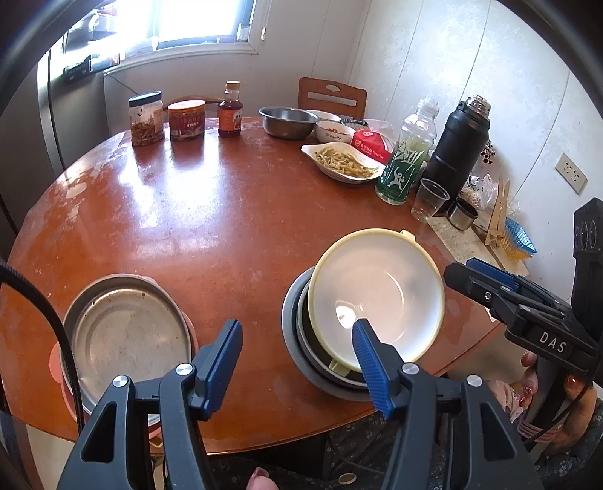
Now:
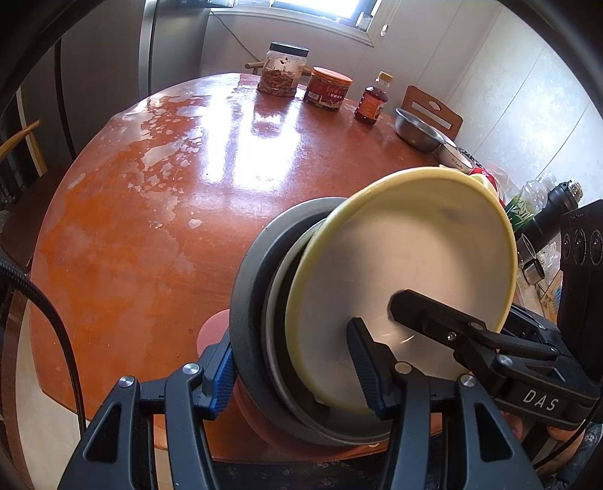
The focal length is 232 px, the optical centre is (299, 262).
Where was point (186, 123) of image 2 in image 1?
[70, 205]
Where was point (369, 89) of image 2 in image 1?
[222, 103]
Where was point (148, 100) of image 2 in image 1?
[50, 188]
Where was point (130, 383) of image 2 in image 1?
on the gripper
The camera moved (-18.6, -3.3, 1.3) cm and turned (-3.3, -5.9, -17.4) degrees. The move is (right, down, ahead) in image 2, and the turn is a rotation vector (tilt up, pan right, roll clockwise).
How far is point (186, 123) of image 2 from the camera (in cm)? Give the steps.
Same point in image 1: (70, 205)
Lens distortion: too large to triangulate
Depth ≈ 29.4 cm
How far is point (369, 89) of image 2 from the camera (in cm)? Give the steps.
Same point in image 1: (222, 103)
Lens distortion: too large to triangulate
Depth ≈ 42.6 cm
